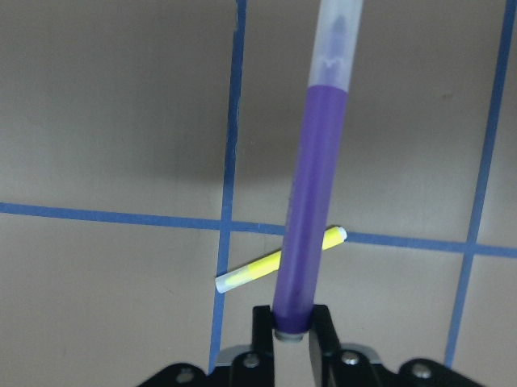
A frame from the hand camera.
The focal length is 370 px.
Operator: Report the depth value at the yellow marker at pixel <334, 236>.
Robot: 0.350 metres.
